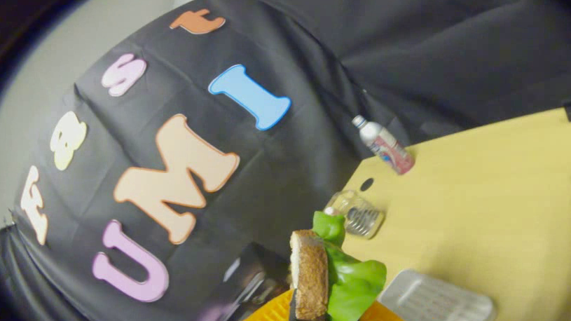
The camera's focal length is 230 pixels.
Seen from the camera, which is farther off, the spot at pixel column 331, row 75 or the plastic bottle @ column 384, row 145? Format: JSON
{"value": "spot at pixel column 331, row 75"}
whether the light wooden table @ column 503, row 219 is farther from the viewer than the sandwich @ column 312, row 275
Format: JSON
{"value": true}
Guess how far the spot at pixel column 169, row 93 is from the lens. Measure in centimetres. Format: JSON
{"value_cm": 72.7}
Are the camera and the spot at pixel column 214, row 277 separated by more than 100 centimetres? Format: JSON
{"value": false}
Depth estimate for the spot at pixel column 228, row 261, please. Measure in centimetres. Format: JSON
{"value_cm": 64.4}
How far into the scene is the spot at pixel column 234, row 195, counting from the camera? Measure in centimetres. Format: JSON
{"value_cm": 69.4}
